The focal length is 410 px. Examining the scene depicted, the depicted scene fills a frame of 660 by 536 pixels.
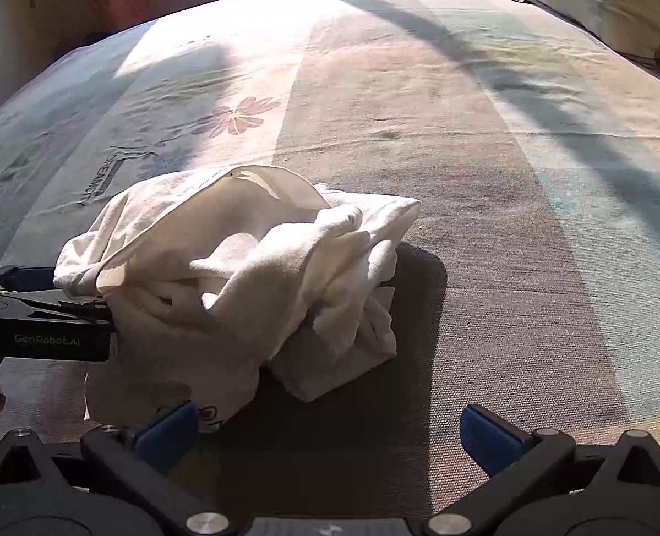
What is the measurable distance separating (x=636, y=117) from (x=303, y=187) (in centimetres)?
46.0

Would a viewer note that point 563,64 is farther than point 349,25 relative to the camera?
No

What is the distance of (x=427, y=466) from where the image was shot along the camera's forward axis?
0.194 meters

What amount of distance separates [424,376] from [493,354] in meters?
0.045

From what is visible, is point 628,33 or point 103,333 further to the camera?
point 628,33

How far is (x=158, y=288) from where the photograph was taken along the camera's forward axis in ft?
0.594

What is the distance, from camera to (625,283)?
0.801 ft

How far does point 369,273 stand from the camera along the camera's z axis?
0.201m

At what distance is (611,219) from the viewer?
28.5cm

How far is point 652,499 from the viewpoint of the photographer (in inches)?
1.86

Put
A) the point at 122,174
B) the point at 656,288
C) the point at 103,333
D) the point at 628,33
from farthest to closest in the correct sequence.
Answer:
the point at 628,33, the point at 122,174, the point at 656,288, the point at 103,333

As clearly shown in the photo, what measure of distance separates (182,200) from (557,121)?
0.403 m

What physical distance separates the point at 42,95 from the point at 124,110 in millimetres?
665

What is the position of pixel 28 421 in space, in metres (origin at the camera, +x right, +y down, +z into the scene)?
(-0.239, 0.114, 0.242)

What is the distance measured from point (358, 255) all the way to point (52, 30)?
300.4 cm

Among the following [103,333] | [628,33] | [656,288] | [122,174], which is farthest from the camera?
[628,33]

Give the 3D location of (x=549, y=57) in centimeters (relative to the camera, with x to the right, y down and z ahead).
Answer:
(33.9, -34.0, 51.9)

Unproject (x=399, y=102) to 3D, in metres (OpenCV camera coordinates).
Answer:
(0.079, -0.193, 0.446)

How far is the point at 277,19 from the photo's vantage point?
2.685 feet

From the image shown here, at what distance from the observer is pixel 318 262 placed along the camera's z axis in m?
0.184

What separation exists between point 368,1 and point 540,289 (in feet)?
2.932

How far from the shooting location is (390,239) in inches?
9.46
